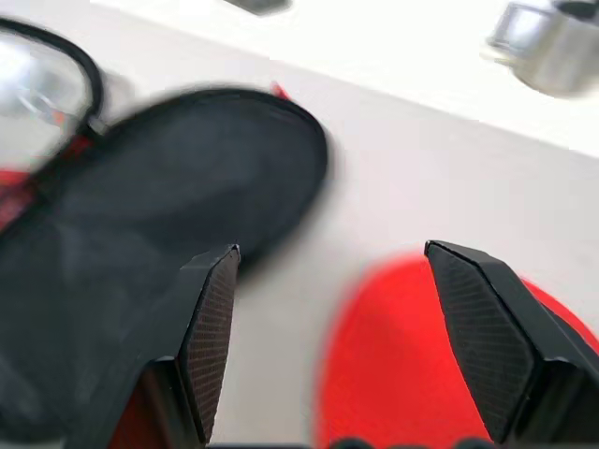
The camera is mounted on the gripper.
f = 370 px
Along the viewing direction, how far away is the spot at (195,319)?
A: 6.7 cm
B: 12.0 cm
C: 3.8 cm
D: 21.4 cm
A
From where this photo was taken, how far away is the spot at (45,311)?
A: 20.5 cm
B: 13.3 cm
A
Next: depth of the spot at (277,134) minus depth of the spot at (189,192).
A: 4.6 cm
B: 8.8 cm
A
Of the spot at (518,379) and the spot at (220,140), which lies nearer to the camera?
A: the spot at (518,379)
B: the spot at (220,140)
A
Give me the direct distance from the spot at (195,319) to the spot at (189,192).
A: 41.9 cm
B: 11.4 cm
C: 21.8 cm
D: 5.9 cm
C
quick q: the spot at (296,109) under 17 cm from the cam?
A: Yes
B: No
B
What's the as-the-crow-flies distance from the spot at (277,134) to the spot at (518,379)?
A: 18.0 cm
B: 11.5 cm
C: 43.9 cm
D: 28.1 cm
D
